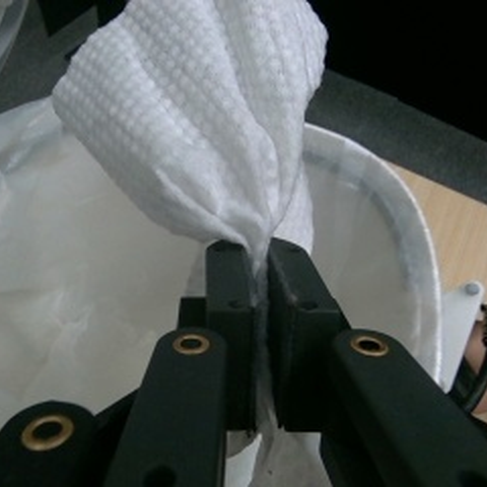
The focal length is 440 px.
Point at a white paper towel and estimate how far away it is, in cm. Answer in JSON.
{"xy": [181, 96], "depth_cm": 12.0}
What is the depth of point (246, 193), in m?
0.12
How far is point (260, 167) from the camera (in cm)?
11.4
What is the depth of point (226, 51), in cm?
12.1
